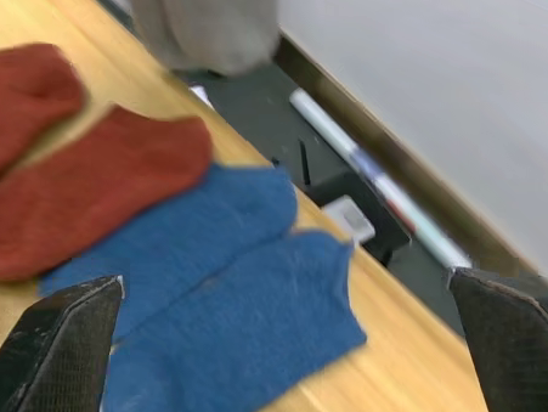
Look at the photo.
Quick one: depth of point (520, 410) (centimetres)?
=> 7.7
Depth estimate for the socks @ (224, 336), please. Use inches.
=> 10.5
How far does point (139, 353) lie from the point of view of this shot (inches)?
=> 10.0
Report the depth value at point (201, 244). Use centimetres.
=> 29.5
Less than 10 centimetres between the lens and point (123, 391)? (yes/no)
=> No.
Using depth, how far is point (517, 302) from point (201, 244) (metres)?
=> 0.232
